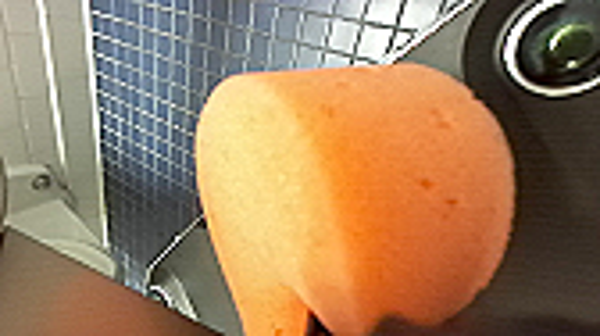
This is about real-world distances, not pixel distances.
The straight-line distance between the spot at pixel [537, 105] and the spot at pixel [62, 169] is 1131 mm.
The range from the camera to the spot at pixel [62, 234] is 810 mm.
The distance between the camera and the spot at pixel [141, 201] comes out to 975 mm.
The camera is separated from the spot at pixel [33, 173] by 849 mm.
